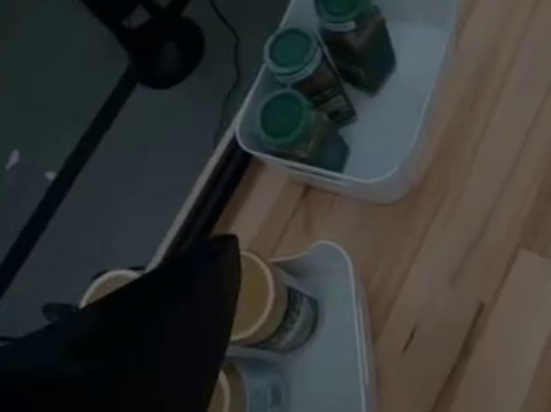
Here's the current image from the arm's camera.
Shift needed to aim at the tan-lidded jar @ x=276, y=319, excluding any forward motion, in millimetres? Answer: left 61 millimeters, then down 152 millimeters
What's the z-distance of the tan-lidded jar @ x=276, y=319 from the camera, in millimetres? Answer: 343 millimeters
